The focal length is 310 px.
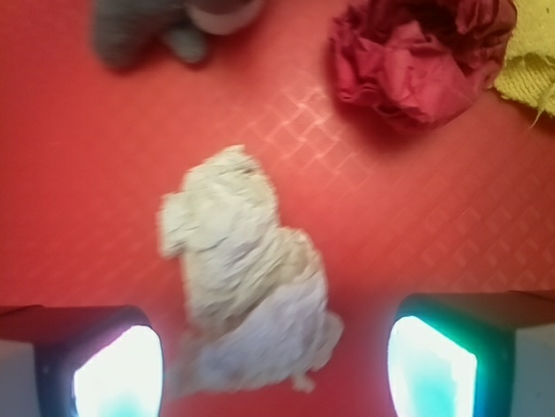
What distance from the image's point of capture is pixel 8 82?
0.113 meters

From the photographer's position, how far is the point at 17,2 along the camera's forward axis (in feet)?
0.368

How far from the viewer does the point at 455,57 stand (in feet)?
0.255

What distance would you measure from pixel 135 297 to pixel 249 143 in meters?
0.073

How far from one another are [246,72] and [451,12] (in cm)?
6.6

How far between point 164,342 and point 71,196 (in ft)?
0.221

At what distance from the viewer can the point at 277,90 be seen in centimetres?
10.8

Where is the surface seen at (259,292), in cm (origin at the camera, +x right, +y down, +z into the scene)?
(-0.5, 2.5, 8.9)

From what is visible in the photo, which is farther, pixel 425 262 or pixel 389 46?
pixel 425 262

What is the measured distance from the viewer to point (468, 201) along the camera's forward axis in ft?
0.350

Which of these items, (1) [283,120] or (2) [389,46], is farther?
(1) [283,120]

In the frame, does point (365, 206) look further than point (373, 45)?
Yes

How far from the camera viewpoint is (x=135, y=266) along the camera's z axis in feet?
0.371

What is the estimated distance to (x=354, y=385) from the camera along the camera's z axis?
0.111 m

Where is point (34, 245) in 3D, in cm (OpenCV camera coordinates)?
(-9.9, 1.5, 11.5)

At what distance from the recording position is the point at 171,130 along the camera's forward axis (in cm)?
11.1

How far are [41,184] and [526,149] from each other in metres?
0.184

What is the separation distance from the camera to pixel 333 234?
11.0 cm

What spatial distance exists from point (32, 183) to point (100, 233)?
1.43 inches

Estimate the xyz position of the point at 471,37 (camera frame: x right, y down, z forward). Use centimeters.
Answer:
(4.8, -4.3, 7.3)

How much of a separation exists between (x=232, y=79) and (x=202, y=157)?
3.0 centimetres
